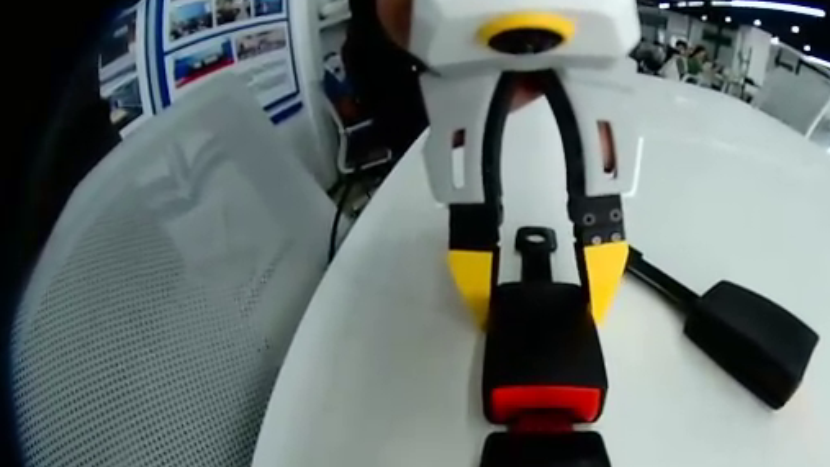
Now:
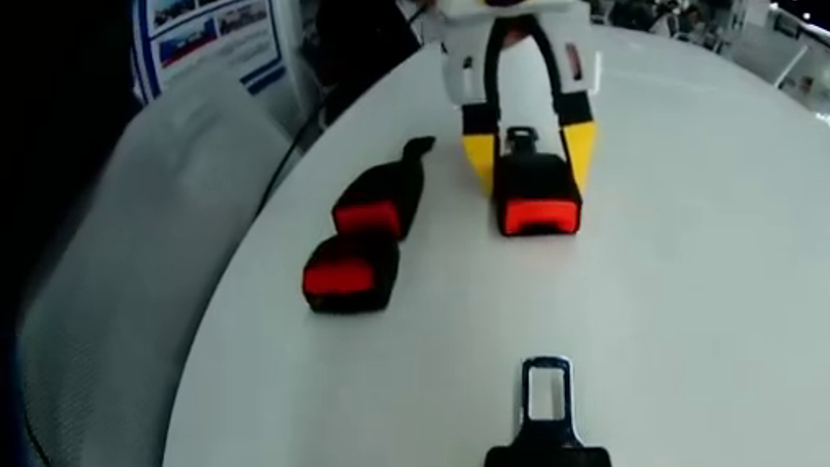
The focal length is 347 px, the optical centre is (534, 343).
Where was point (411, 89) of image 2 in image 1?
hidden
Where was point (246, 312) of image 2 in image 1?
out of view
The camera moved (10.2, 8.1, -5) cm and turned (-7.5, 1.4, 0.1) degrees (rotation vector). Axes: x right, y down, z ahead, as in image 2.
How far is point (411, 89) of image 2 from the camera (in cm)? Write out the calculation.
In image 1: hidden, so can't triangulate
Depth by eye ≈ 39.2 cm
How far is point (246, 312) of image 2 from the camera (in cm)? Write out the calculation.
In image 1: out of view, so can't triangulate
Depth by eye ≈ 17.4 cm
